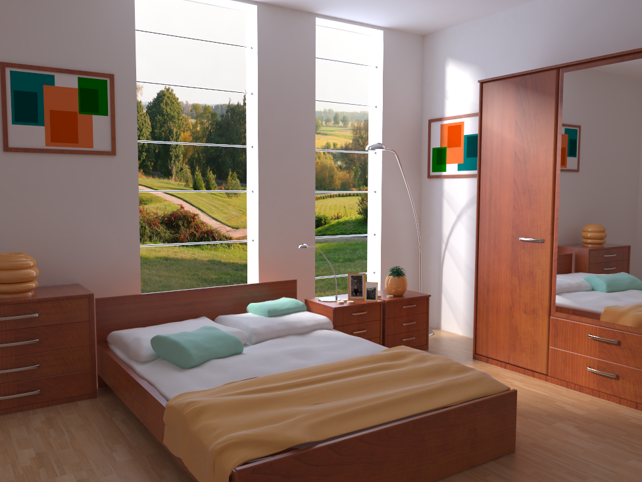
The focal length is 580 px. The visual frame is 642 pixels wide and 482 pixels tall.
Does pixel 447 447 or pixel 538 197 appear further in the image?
pixel 538 197

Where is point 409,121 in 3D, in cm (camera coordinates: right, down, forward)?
(78, -106, 515)

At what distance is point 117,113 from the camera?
3770mm

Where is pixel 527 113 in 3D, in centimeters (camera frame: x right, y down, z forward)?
(134, -82, 378)

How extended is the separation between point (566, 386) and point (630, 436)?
720mm

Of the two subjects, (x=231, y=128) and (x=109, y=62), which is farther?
(x=231, y=128)

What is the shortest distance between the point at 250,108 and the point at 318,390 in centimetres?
254

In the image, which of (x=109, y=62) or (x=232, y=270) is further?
(x=232, y=270)

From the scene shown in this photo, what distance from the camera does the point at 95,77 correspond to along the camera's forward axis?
3.68 metres

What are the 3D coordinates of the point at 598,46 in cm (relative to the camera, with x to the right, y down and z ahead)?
(183, -128, 384)

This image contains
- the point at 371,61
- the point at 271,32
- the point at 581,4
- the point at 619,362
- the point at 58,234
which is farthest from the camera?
the point at 371,61

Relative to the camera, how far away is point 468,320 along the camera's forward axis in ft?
16.0

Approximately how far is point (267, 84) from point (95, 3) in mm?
1276

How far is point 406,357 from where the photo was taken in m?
3.08

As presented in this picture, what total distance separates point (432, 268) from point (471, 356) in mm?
1087

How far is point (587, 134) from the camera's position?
3438mm

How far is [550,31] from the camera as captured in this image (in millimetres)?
4123

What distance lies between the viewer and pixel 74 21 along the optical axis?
141 inches

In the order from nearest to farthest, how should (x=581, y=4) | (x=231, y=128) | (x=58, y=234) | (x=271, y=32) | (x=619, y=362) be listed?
(x=619, y=362) → (x=58, y=234) → (x=581, y=4) → (x=271, y=32) → (x=231, y=128)

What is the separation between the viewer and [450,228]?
16.5ft

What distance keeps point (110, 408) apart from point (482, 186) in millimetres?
2798

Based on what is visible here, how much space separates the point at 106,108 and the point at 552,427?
3221 millimetres

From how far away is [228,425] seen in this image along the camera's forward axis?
223cm
